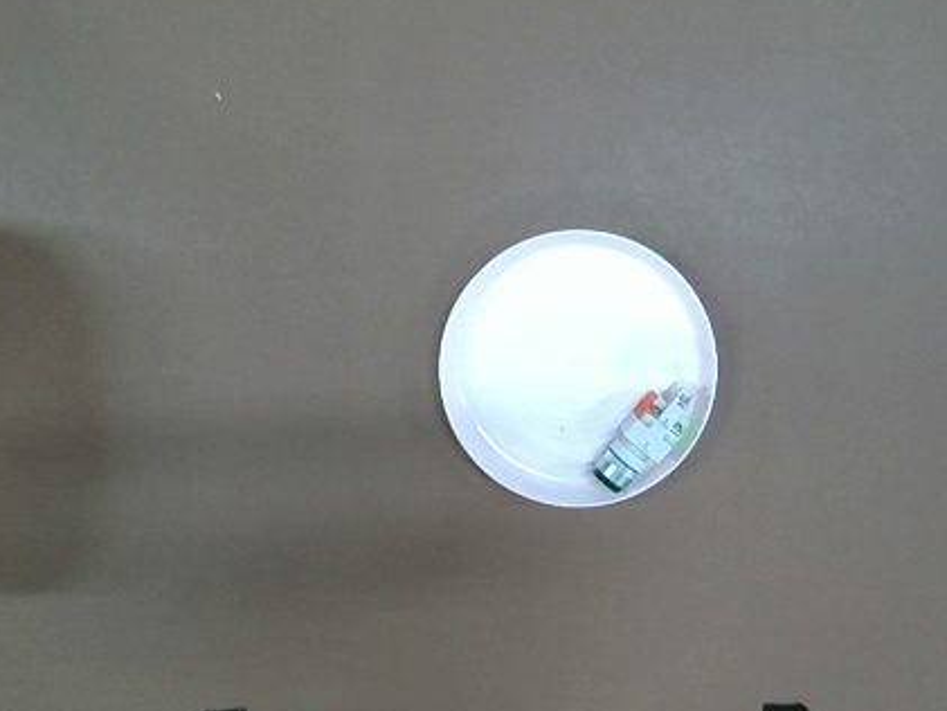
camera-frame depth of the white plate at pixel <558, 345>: 59.1 cm
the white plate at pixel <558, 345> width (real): 18.6 cm
